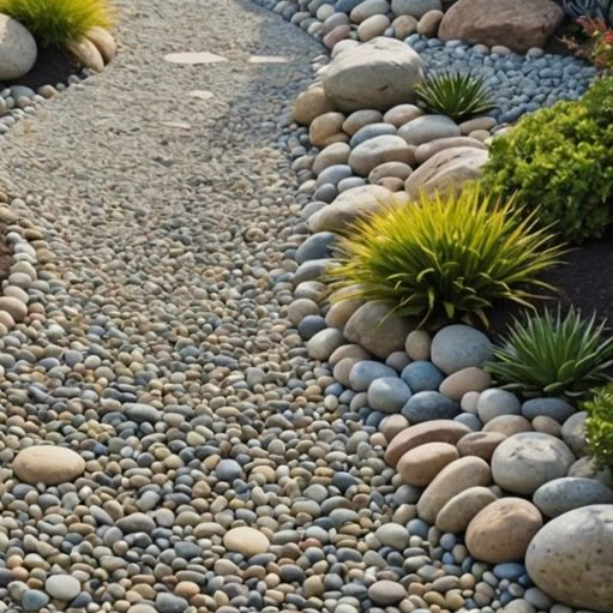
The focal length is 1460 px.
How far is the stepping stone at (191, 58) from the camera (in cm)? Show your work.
Endpoints: (164, 59), (224, 57)
Actual size ~ 33.9 cm
Apparent size = sqrt((224 - 164)**2 + (59 - 57)**2) = 60 px
Distance = focal length * actual size / apparent size = 1460 * 33.9 / 60 = 824.9 cm
